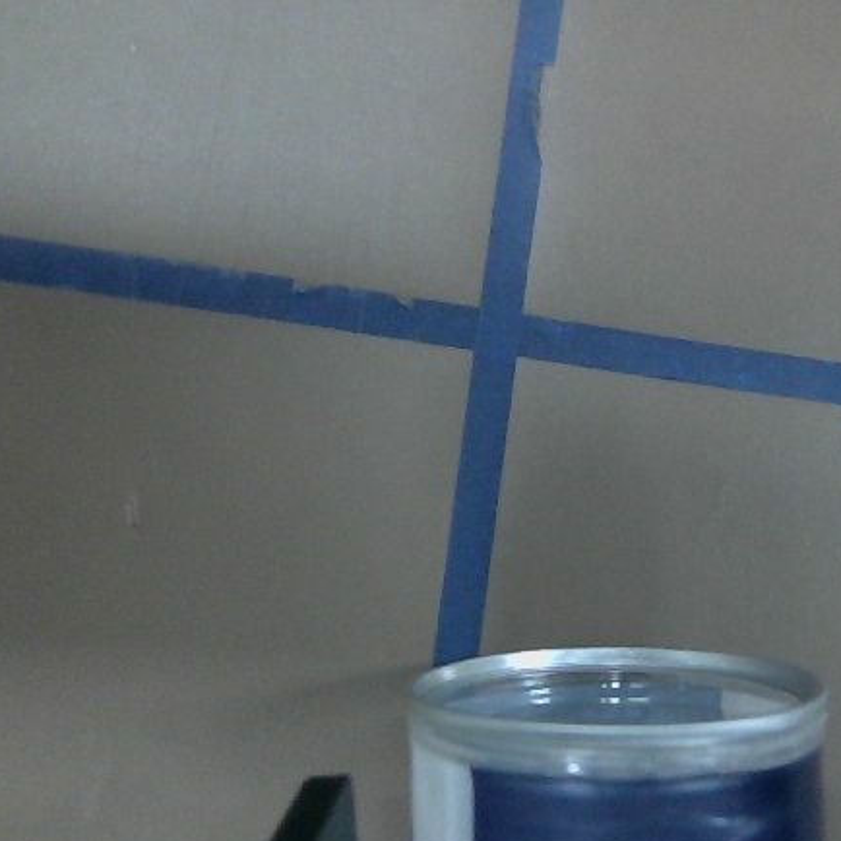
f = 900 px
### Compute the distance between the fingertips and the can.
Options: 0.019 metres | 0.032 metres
0.032 metres

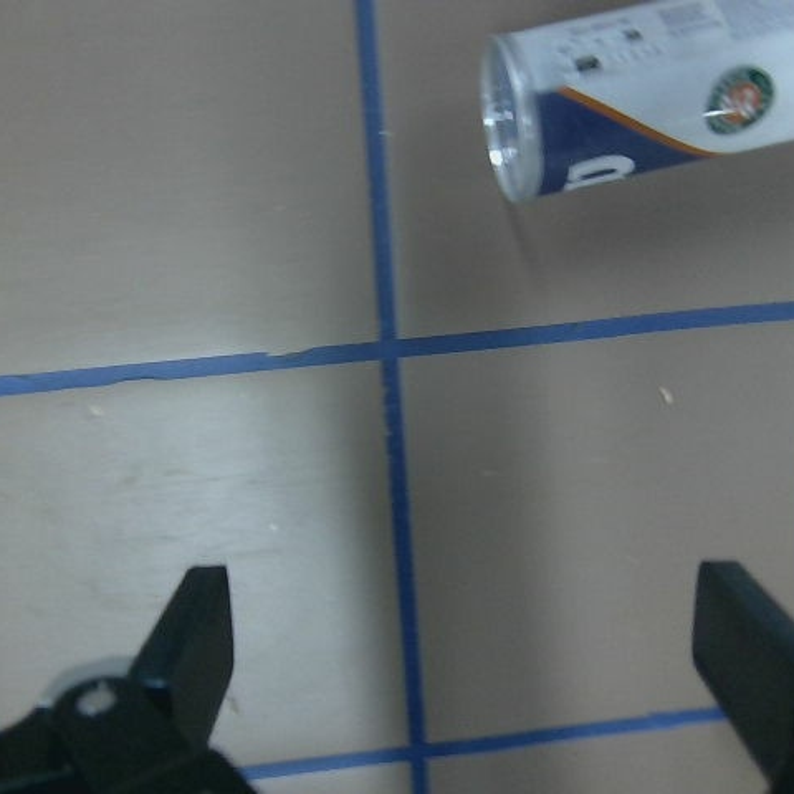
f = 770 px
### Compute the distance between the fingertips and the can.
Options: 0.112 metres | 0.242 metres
0.242 metres

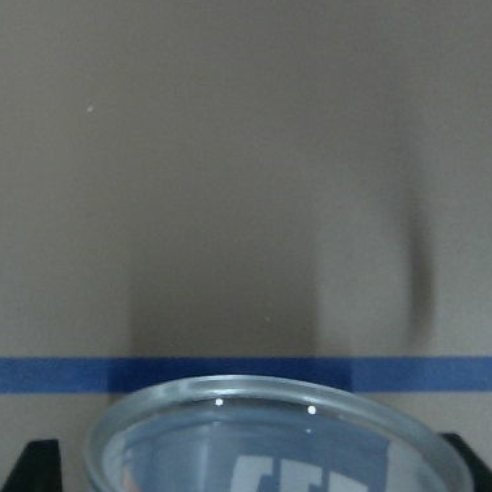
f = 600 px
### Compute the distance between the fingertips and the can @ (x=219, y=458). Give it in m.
0.006 metres

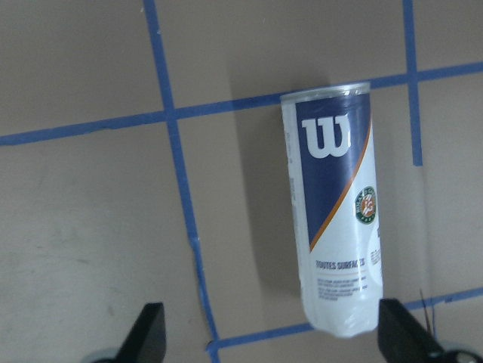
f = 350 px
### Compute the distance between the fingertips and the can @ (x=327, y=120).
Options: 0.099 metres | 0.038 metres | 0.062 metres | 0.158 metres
0.158 metres

